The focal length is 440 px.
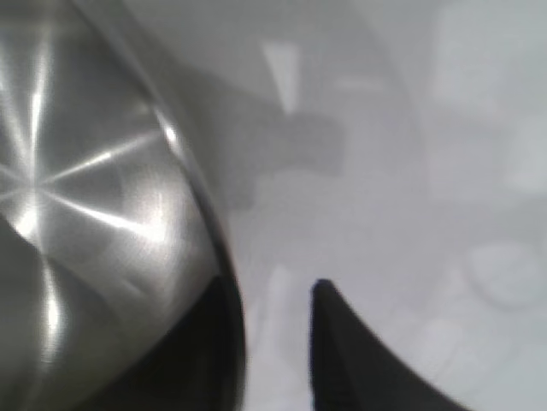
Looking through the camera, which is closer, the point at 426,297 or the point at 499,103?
the point at 499,103

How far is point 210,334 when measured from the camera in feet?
0.295

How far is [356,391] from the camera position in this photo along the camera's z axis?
0.239 ft

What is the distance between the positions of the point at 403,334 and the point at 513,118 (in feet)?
0.404

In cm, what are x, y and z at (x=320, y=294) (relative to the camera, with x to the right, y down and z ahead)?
(1.1, 2.5, 11.1)

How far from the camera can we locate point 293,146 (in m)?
0.211

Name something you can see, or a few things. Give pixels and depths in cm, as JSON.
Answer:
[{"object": "bare worktop", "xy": [444, 170], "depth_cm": 20.8}]

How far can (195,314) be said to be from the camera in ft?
0.319

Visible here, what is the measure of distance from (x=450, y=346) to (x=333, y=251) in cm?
8.3

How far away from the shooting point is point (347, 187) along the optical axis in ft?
0.713

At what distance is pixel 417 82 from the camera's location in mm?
197

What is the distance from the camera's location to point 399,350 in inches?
9.48

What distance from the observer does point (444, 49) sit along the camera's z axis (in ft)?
0.628

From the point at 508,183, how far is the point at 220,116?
0.139 metres

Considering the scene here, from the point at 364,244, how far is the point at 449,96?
82 millimetres

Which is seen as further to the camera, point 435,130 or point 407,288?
point 407,288

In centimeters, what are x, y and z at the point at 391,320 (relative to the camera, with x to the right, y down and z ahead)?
(6.2, 6.7, 23.8)
